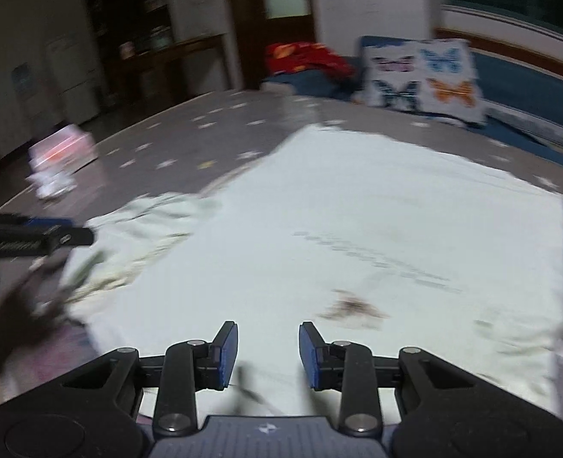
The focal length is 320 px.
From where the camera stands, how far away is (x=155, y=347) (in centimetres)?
21.0

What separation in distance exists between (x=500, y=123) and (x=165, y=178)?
1.72m

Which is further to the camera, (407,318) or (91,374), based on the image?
(407,318)

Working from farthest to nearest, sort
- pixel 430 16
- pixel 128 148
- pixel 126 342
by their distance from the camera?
pixel 430 16 → pixel 128 148 → pixel 126 342

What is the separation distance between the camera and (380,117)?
0.54 metres

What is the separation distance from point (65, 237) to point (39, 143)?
392 mm

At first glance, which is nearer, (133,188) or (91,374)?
(91,374)

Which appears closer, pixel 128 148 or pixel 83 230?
pixel 83 230

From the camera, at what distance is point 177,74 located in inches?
118.36

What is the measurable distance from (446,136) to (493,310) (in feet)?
1.16

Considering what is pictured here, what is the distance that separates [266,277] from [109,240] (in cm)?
18.2

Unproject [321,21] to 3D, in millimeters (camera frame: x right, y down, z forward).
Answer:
(290, -1466, 1893)

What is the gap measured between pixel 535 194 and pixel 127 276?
0.50 m

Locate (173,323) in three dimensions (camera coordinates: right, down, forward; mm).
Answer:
(-84, 72, 229)

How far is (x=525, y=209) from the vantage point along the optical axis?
11.90 inches

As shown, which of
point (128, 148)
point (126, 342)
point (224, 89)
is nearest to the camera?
point (126, 342)

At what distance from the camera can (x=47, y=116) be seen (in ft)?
11.22

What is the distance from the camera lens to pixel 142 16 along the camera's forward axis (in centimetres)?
286.0

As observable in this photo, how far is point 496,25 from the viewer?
4.978ft

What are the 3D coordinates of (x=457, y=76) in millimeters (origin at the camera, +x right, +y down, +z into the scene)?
(873, -770, 1274)

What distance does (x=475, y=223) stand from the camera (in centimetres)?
29.3

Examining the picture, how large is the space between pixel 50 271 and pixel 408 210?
409 mm

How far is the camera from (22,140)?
3.25 metres
